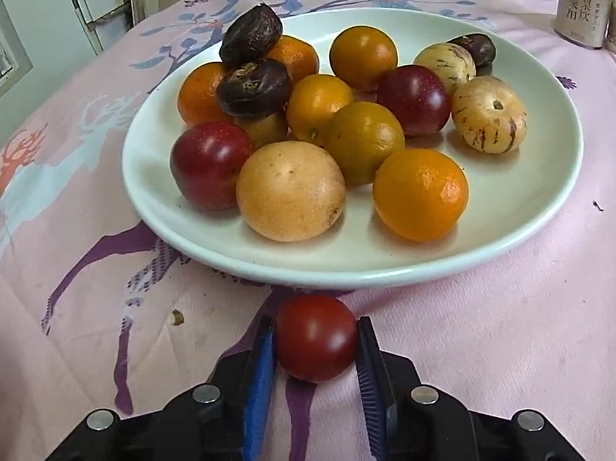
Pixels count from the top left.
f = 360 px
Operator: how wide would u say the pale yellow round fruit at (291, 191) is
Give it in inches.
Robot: In reality, the pale yellow round fruit at (291, 191) is 1.7 inches wide.
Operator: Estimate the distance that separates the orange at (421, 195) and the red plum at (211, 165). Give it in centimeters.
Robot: The orange at (421, 195) and the red plum at (211, 165) sit about 8.5 centimeters from each other.
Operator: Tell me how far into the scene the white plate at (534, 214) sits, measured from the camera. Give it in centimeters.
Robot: The distance between the lens and the white plate at (534, 214) is 11.0 centimeters.
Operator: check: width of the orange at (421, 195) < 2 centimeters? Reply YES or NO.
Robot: NO
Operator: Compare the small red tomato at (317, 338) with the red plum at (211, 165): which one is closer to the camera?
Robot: Weighing the small red tomato at (317, 338) against the red plum at (211, 165) for camera distance, the nearer is the small red tomato.
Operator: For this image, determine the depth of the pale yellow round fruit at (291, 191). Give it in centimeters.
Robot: The pale yellow round fruit at (291, 191) is at a depth of 13.1 centimeters.
